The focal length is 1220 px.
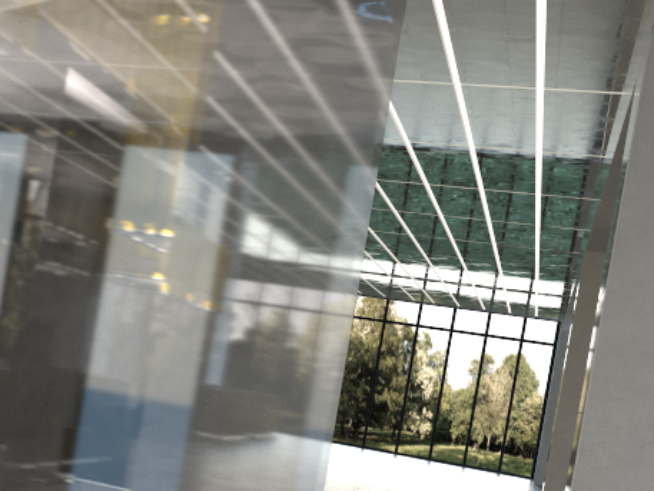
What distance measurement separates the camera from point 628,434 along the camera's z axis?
10673 millimetres

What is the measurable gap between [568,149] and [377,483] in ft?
51.2

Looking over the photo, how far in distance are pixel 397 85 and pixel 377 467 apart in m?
24.8

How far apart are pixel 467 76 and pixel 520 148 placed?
12.7 ft

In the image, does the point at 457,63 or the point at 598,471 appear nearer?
the point at 598,471

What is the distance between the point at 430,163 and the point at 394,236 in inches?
394

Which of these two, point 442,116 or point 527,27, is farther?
point 442,116

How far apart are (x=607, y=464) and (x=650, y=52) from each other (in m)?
3.25

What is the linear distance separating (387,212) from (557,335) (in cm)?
2407

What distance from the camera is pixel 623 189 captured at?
10.9 meters

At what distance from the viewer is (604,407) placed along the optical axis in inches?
422

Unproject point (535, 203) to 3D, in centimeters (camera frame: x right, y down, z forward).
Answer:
(344, -66, 2377)

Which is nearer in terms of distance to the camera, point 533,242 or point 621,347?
point 621,347

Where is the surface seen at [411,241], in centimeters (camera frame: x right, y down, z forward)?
(186, -6, 3109)

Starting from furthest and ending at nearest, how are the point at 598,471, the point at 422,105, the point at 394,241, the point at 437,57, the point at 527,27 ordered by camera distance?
the point at 394,241
the point at 422,105
the point at 437,57
the point at 527,27
the point at 598,471

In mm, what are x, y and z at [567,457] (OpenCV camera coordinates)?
(4097, 3850, 24135)

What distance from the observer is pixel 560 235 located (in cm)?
2698

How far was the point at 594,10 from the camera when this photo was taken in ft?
40.5

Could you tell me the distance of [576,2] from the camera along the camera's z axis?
1212 cm

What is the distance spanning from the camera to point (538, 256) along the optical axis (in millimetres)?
31409

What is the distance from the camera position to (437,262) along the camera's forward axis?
3511 centimetres

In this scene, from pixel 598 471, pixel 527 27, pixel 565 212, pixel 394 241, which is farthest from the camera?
pixel 394 241

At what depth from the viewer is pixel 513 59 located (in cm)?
1418
